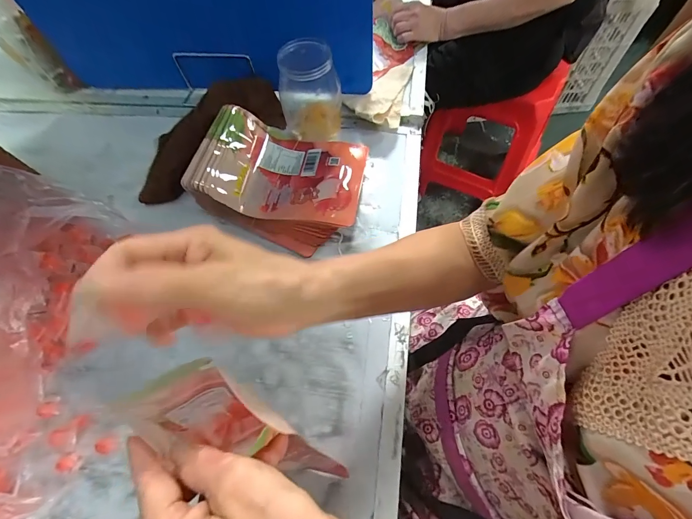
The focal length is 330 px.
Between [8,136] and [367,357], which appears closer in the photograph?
[367,357]

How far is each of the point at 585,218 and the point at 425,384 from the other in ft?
0.932

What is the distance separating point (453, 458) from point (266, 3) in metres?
0.558

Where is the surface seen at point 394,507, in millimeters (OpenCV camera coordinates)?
(51, 261, 348)

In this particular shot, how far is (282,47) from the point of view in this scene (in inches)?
19.52

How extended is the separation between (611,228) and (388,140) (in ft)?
1.417

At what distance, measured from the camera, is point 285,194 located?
0.512 metres

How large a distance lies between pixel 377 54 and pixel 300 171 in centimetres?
31.8

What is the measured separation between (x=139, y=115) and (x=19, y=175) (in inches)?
12.92

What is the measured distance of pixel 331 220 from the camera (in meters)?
0.469

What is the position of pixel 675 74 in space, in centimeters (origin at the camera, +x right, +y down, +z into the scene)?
(17.8, -10.0, 17.9)

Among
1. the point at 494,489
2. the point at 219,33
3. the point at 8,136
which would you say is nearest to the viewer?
the point at 494,489

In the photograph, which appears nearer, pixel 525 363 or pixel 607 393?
pixel 607 393

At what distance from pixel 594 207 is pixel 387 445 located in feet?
1.026

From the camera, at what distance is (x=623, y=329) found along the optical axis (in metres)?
0.208

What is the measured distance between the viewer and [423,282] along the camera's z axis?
11.22 inches

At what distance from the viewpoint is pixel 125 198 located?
568mm

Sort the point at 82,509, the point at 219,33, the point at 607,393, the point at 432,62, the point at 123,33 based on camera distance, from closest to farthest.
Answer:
the point at 607,393 < the point at 82,509 < the point at 219,33 < the point at 123,33 < the point at 432,62

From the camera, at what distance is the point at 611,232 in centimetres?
21.2

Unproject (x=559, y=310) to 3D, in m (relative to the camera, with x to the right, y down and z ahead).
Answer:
(0.156, 0.037, 0.242)

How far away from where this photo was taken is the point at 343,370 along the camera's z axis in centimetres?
42.0

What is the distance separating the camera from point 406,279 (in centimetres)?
27.4

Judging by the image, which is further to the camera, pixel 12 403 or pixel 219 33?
pixel 219 33
